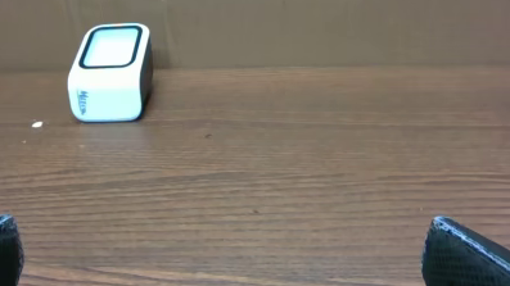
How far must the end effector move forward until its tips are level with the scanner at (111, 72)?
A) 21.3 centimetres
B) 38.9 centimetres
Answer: B
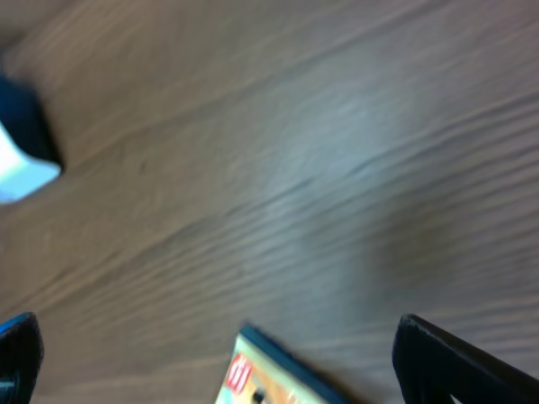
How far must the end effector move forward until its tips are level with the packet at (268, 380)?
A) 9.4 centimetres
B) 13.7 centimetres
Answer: B
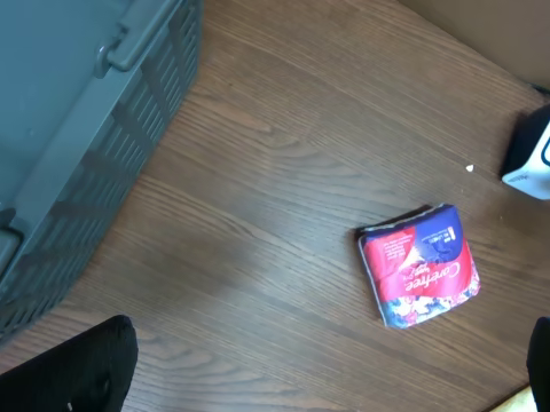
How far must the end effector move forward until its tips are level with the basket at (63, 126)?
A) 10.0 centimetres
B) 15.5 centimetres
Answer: B
